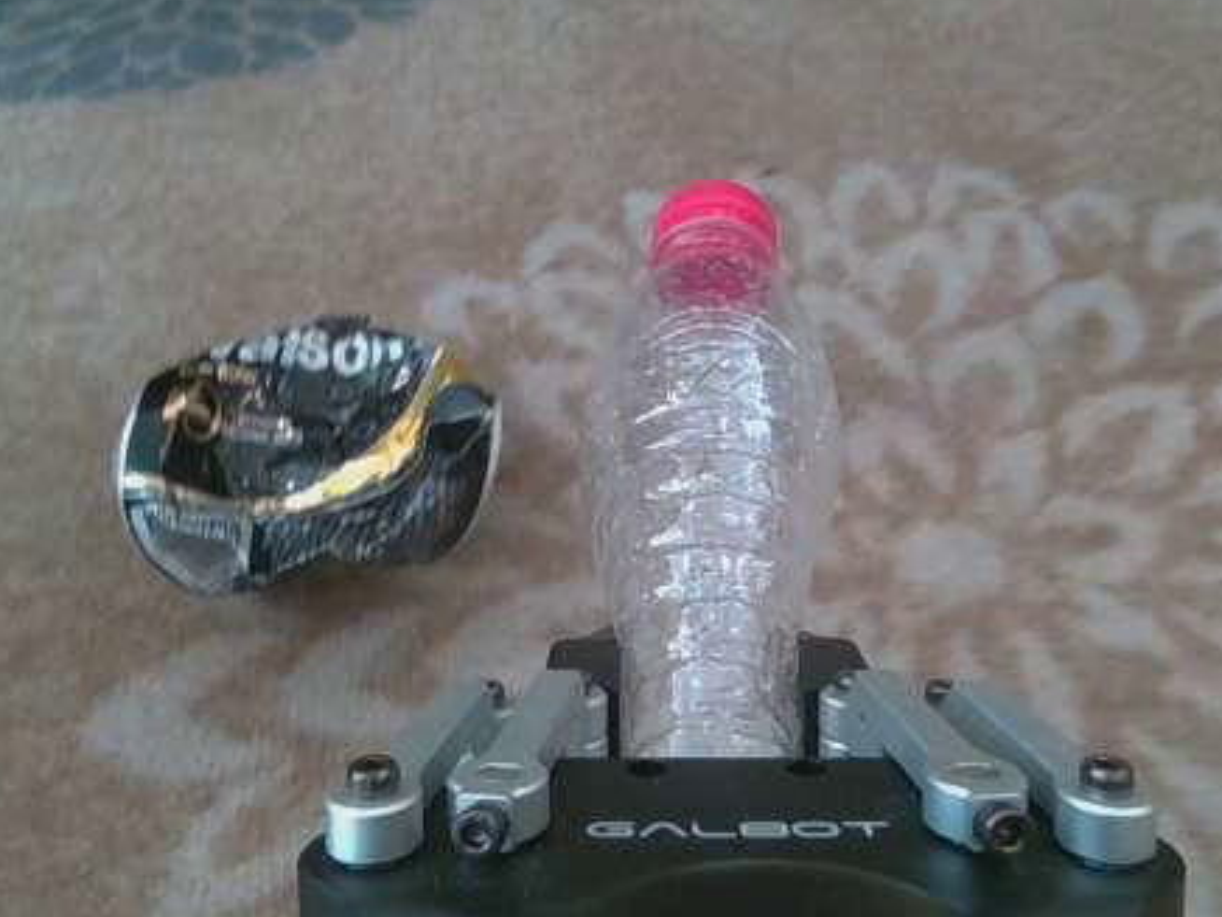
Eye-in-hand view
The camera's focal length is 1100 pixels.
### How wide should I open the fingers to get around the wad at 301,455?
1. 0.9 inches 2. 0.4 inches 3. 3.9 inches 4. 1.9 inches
3. 3.9 inches

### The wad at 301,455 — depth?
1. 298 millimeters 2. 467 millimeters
1. 298 millimeters

